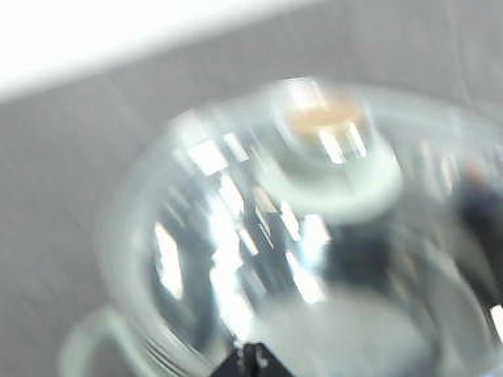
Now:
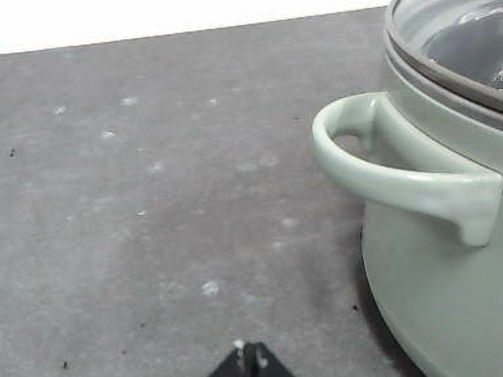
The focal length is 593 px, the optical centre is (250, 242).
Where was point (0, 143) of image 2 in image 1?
out of view
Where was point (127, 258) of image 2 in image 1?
out of view
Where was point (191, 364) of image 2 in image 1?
out of view
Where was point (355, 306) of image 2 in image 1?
out of view
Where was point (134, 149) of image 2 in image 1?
out of view
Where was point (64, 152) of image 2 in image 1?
out of view
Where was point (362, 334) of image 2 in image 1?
out of view
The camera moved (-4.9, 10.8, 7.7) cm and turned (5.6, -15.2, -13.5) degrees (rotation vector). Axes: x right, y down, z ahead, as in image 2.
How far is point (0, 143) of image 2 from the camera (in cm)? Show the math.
Same point in image 1: out of view, so can't triangulate
Depth by eye ≈ 50.1 cm
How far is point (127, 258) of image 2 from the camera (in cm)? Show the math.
Same point in image 1: out of view, so can't triangulate
Depth by eye ≈ 35.3 cm
